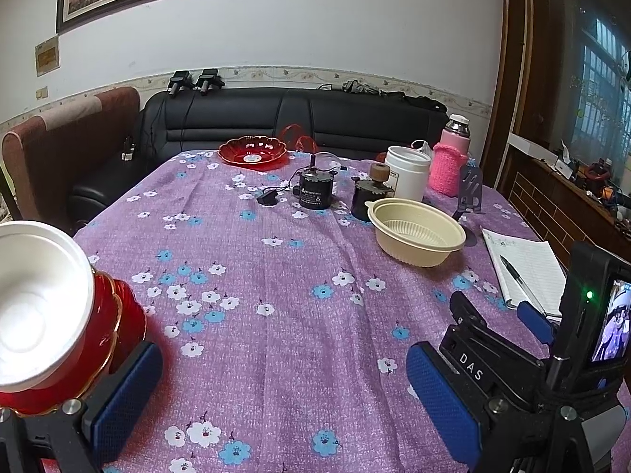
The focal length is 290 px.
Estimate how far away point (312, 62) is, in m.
1.405
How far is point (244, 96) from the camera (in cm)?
138.0
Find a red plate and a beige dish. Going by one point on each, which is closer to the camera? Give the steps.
Red plate: at (250, 151), depth ≈ 70.0 cm
Beige dish: at (407, 243), depth ≈ 32.8 cm
Compare the depths: 32.8 < 70.0
Answer: beige dish
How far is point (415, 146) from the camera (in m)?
1.346
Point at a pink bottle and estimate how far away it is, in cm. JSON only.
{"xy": [455, 134], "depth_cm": 50.4}
